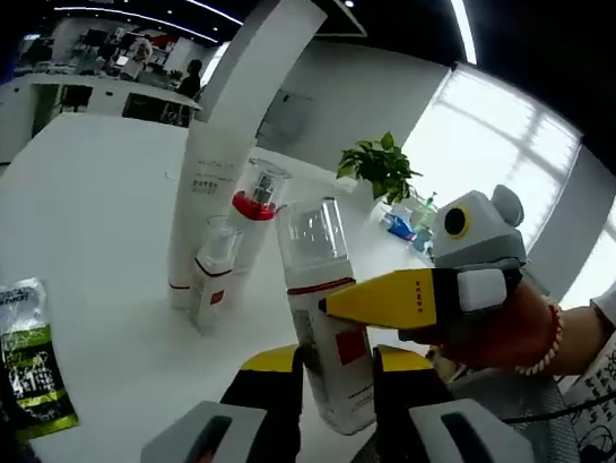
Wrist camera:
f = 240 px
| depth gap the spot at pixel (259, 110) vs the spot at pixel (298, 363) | 249.0 centimetres |
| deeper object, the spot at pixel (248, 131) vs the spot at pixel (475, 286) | the spot at pixel (248, 131) |
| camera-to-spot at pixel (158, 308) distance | 21.0 centimetres |
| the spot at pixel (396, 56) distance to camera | 223.3 centimetres |
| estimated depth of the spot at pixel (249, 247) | 23.3 centimetres |
